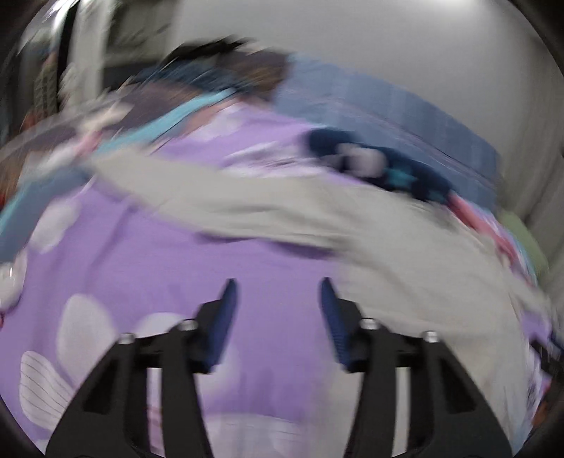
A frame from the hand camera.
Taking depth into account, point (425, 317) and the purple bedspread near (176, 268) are 27.2 centimeters apart.
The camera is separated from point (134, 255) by 18.3 centimeters.
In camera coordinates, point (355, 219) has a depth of 30.2 centimeters.
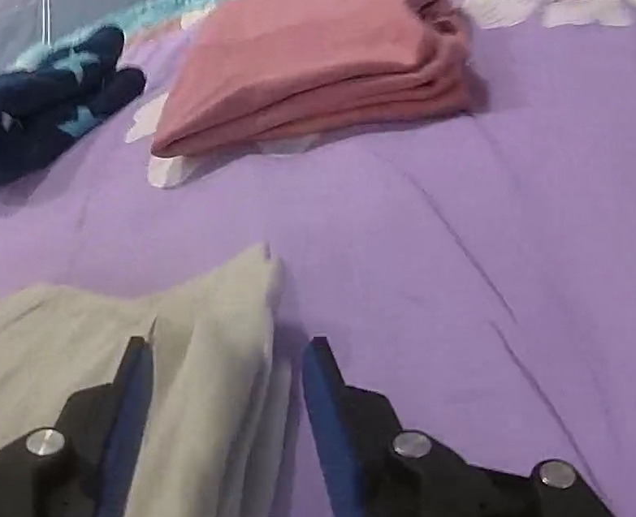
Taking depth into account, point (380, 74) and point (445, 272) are 12.6 centimeters apart.
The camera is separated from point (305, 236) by 23.5 centimeters.
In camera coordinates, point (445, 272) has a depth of 19.7 centimeters.
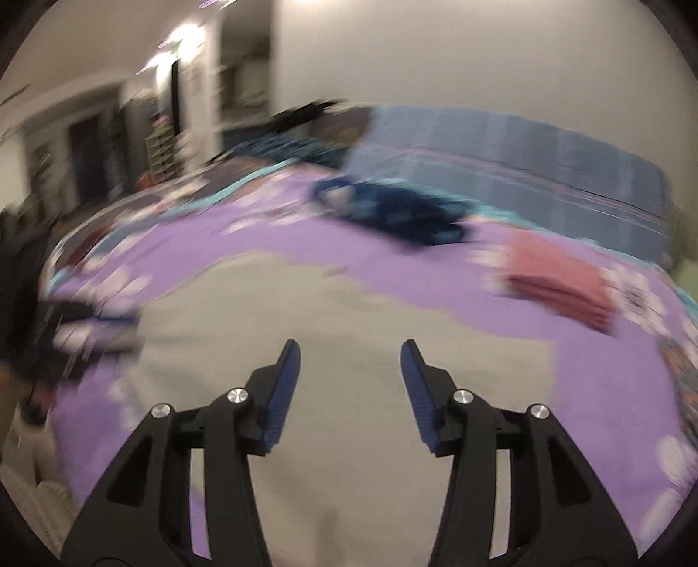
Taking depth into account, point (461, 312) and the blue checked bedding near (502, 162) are 86.0 centimeters apart.
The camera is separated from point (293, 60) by 143.6 centimeters.
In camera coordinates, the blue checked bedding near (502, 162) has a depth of 85.1 centimeters.
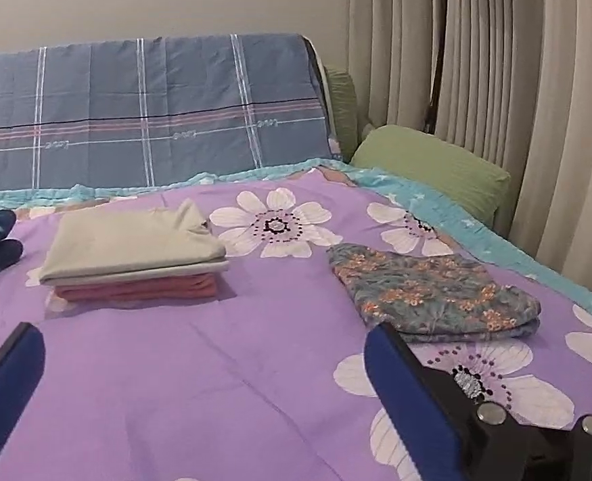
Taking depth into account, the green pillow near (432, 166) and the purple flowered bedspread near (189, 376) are 89.8 centimeters apart.
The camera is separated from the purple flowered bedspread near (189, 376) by 36.7 centimeters.
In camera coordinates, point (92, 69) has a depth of 104.3 centimeters.
